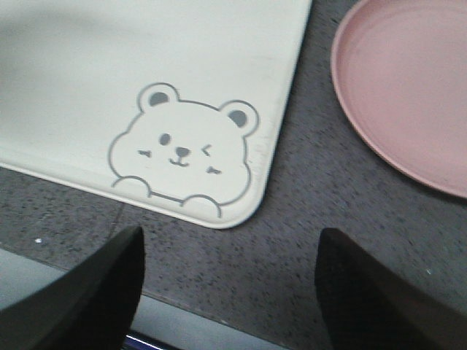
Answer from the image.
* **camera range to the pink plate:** 31.5 centimeters
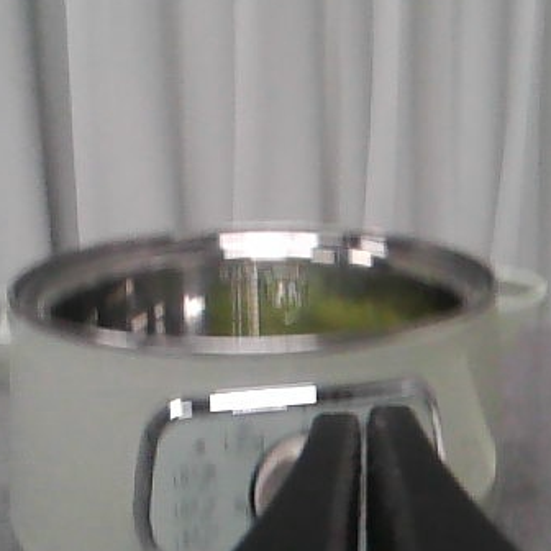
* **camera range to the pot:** 29.8 centimeters
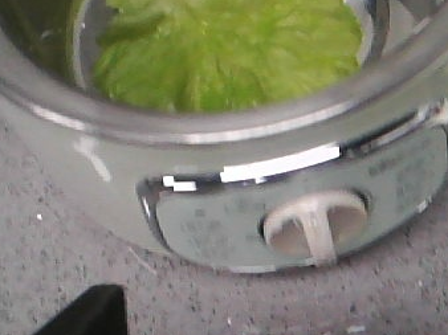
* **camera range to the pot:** 21.8 centimeters
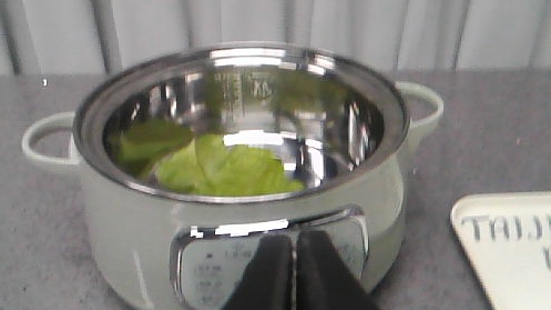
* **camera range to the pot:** 31.8 centimeters
